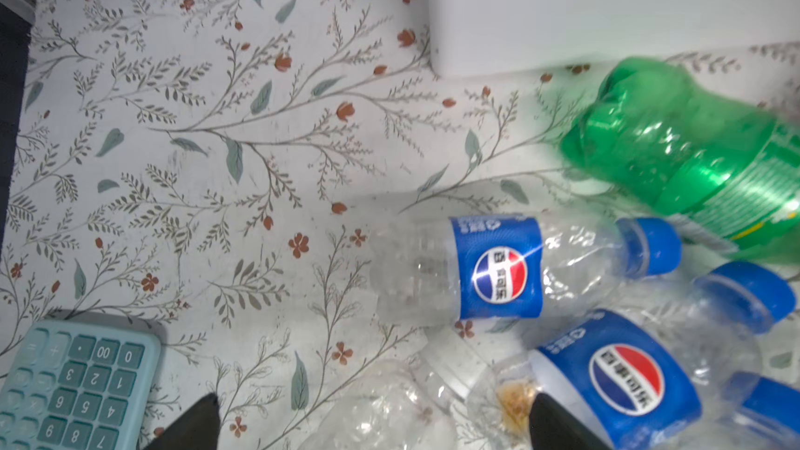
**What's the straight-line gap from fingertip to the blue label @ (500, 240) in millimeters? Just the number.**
100

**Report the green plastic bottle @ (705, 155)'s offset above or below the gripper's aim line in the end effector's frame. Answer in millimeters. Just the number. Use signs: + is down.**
-53

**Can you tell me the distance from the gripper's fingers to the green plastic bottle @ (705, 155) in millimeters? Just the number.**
186

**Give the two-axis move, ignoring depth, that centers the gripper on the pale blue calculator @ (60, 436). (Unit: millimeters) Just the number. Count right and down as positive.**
-212, 124

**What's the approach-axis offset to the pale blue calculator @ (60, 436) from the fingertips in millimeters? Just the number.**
75

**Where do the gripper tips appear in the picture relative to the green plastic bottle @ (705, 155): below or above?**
below

